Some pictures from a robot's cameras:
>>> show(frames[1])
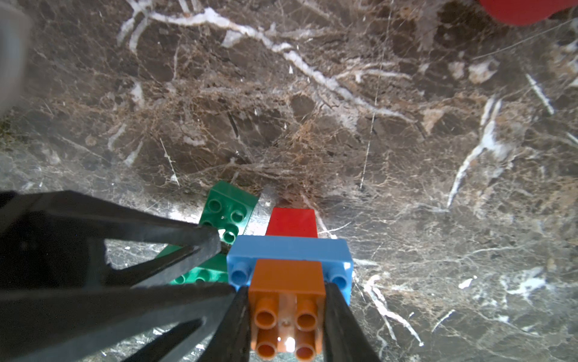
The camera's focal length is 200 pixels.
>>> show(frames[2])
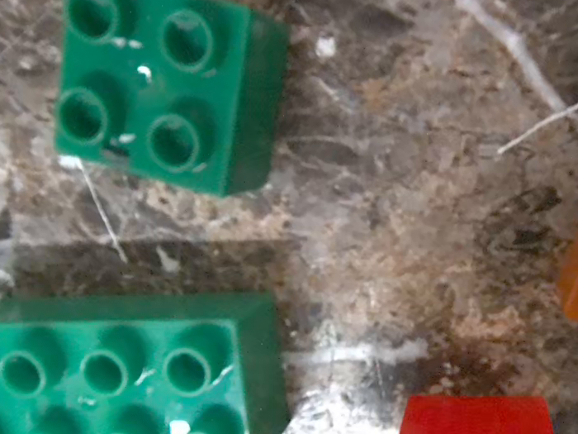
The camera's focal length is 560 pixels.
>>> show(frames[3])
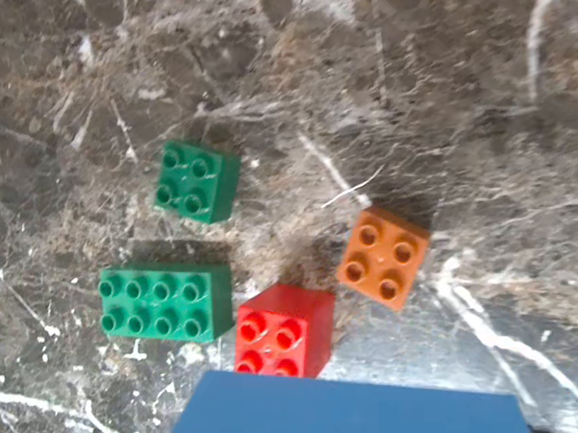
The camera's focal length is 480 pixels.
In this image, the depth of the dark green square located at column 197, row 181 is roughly 9.2 in.
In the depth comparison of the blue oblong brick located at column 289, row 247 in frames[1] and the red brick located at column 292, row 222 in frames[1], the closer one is the blue oblong brick.
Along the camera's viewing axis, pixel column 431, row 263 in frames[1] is 6.4 in out.
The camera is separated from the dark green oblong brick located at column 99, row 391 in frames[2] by 4.8 in.
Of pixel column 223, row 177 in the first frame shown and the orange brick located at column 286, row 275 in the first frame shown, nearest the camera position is the orange brick located at column 286, row 275 in the first frame shown.
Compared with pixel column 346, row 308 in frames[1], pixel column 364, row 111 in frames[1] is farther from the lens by 2.3 in.
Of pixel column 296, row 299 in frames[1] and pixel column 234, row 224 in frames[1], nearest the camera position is pixel column 296, row 299 in frames[1].
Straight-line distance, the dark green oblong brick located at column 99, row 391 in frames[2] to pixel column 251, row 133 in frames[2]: 2.1 in.
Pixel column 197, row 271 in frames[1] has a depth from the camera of 6.1 in.
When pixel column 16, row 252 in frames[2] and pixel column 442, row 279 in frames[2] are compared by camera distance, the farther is pixel column 16, row 252 in frames[2].
